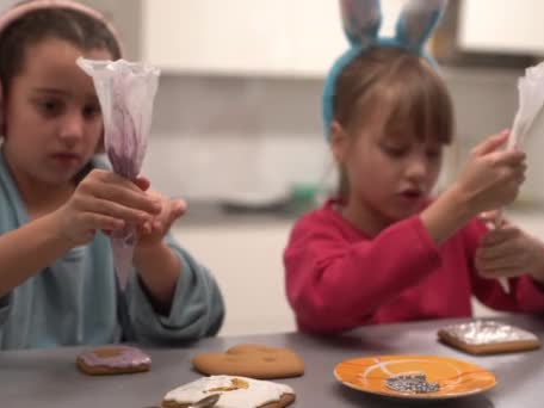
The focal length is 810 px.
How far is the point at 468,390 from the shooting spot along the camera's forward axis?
0.75 meters

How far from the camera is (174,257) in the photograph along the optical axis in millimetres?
1038

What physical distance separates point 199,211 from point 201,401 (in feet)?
6.67

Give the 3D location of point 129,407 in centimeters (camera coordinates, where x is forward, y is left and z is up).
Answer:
(72, 13, -18)

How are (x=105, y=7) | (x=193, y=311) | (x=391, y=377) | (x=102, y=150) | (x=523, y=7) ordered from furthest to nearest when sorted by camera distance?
(x=523, y=7) > (x=105, y=7) > (x=102, y=150) > (x=193, y=311) > (x=391, y=377)

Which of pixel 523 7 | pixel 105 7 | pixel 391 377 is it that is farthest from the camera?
pixel 523 7

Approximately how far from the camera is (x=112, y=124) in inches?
29.6

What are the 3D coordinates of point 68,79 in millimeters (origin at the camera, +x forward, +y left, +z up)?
(1122, 281, 172)

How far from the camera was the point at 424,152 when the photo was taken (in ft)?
4.34

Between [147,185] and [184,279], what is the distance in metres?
0.24

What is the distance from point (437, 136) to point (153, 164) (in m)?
1.71

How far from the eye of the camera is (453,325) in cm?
107

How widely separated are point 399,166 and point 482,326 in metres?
0.36

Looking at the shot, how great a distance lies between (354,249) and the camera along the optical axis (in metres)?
1.11

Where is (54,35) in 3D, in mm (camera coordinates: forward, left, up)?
(1166, 313, 243)

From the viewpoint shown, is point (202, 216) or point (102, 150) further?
point (202, 216)

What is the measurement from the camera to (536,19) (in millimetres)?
2886

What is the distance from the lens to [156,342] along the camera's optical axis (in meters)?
1.00

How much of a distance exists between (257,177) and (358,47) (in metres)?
1.63

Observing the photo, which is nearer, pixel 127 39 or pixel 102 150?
pixel 102 150

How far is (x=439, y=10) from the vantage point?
4.34 feet

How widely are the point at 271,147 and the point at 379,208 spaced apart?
1.71 metres

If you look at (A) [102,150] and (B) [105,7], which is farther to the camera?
(B) [105,7]
